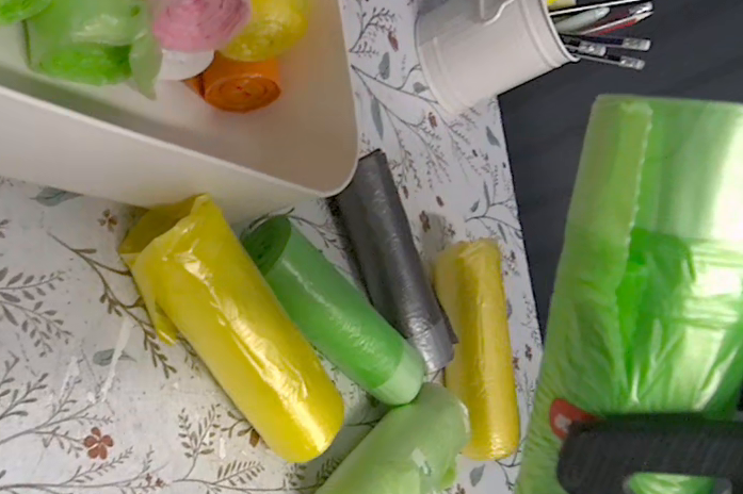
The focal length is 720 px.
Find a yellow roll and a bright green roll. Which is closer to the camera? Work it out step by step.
Yellow roll: at (206, 295), depth ~ 32.9 cm
Bright green roll: at (391, 476), depth ~ 40.3 cm
Comparison: 32.9 < 40.3
Closer to the camera: yellow roll
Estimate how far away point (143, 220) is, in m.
0.35
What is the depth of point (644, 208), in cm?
15.1
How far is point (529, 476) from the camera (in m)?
0.18
